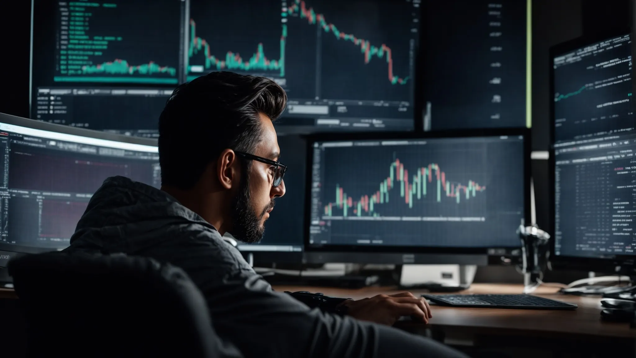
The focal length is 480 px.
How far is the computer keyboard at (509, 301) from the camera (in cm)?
122.9
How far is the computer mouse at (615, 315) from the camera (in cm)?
103.7
